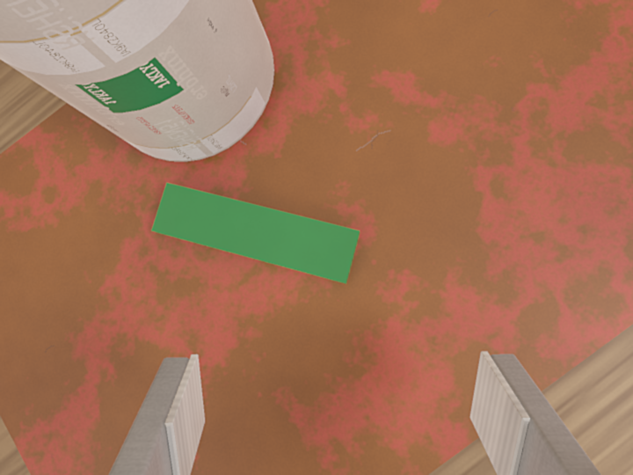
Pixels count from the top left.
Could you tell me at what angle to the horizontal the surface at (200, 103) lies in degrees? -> Roughly 90 degrees.
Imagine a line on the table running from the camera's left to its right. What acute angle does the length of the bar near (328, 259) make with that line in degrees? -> Roughly 15 degrees.
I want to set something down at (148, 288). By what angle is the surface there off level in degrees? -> Roughly 0 degrees.
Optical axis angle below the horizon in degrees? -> Roughly 79 degrees.
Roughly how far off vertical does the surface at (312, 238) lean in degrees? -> Roughly 90 degrees.
